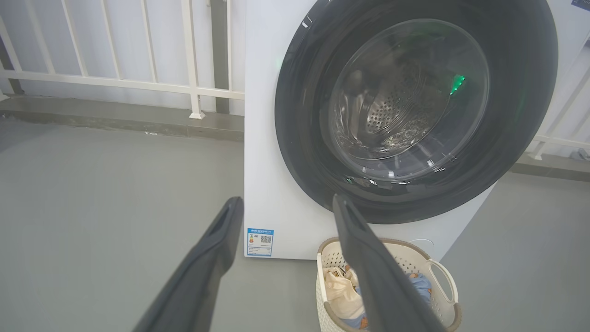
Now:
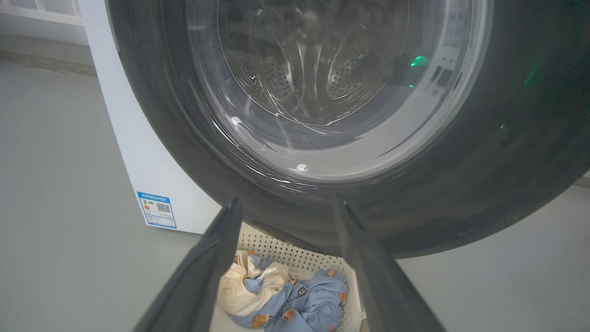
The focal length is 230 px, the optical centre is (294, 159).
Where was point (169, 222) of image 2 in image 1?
[266, 251]
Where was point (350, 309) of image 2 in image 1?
[437, 300]
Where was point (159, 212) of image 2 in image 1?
[261, 243]
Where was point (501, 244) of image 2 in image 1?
[524, 238]
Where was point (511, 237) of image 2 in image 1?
[530, 231]
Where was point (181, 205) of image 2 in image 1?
[281, 235]
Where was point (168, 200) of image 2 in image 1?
[272, 232]
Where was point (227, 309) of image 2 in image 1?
[340, 314]
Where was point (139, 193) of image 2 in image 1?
[249, 229]
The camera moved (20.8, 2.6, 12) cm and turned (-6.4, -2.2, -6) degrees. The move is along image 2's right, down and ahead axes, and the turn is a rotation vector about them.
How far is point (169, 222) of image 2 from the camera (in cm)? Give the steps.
Match in image 1: (266, 251)
Lens distortion: small
With the camera's turn undone = (266, 251) rotated by (6.4, 2.2, 6) degrees = (268, 219)
Parallax in x = 268 - 169 = 99 px
Pixels from centre = 268 - 294 = -26 px
Depth = (focal length · move right - pixels from centre · move ahead) / parallax = (230 · 20.8 - (-26) · 12) / 99 = (4784 - (-312)) / 99 = 5096 / 99 = 51.5 cm
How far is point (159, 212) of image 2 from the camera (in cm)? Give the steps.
Match in image 1: (261, 243)
Lens distortion: small
With the camera's turn undone = (261, 243) rotated by (6.4, 2.2, 6) degrees = (264, 211)
Parallax in x = 264 - 159 = 105 px
Pixels from centre = 264 - 294 = -30 px
Depth = (focal length · move right - pixels from centre · move ahead) / parallax = (230 · 20.8 - (-30) · 12) / 105 = (4784 - (-360)) / 105 = 5144 / 105 = 49.0 cm
